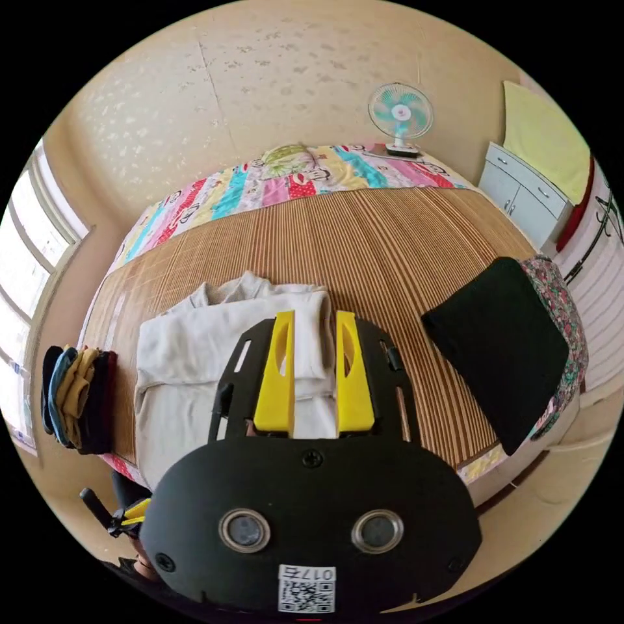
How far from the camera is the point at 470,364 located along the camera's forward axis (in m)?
0.262

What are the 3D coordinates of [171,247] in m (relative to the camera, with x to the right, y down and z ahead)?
(-0.635, -0.322, 0.636)

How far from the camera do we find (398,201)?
555mm

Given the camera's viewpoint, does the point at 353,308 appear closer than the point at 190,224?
Yes

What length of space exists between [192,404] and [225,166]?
1603 millimetres

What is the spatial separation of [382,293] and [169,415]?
56.1 centimetres

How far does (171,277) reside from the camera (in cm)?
53.5

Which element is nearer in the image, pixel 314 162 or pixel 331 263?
pixel 331 263

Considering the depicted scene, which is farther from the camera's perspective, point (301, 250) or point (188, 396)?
point (301, 250)

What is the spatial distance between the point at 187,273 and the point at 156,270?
0.237 m

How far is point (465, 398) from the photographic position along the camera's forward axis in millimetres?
260

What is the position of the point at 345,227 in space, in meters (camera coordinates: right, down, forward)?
(0.099, -0.277, 0.509)

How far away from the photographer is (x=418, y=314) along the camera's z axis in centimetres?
35.6

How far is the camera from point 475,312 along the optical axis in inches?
11.74

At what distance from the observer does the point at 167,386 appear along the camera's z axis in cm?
33.7

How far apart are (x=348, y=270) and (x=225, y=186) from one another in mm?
1043

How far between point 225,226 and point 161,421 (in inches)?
27.02

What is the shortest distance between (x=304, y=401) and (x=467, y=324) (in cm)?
35.1

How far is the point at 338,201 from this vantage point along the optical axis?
0.588 metres

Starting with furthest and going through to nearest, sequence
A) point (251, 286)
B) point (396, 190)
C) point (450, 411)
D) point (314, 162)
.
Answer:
point (314, 162) > point (396, 190) > point (251, 286) > point (450, 411)

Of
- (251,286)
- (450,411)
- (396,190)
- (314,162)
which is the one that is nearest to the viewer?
(450,411)

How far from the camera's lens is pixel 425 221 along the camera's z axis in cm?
49.1

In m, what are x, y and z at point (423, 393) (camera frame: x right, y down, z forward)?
(0.203, 0.136, 0.282)
